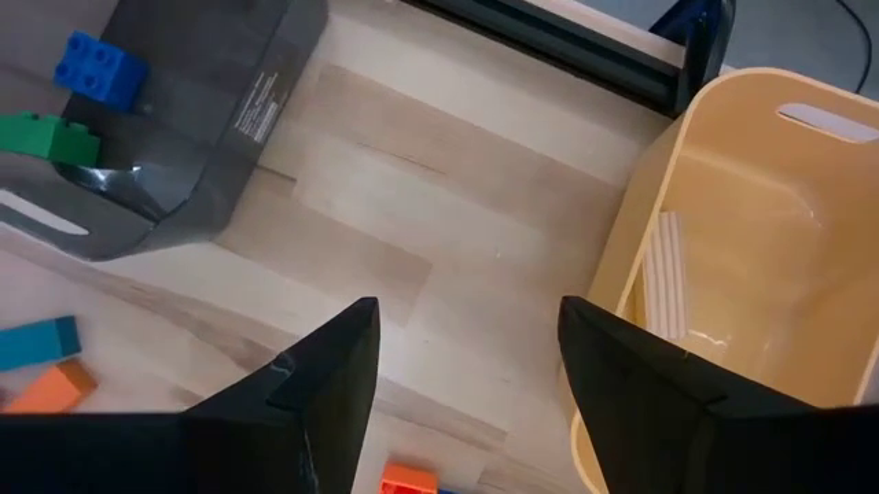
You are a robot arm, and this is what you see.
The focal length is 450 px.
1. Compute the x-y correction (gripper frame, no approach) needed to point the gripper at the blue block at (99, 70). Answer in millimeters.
It's 204 mm to the left and 61 mm up.
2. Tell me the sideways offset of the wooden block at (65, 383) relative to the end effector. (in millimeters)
Something like 230 mm to the left.
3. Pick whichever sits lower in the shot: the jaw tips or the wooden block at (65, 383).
In the shot, the wooden block at (65, 383) appears lower than the jaw tips.
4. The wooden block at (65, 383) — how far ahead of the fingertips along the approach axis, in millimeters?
About 118 mm, forward only.
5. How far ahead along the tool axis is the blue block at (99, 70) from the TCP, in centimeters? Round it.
Still 17 cm.
